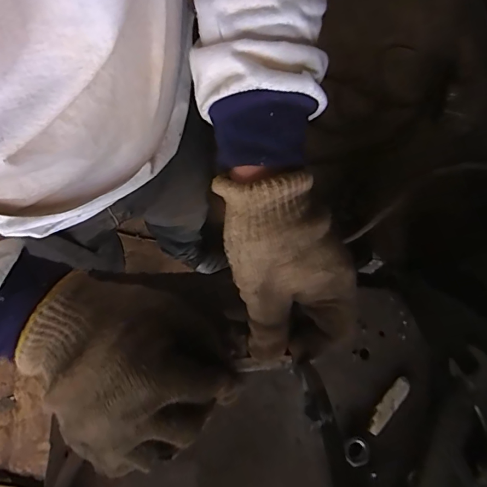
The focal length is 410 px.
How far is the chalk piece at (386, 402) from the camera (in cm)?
30.3
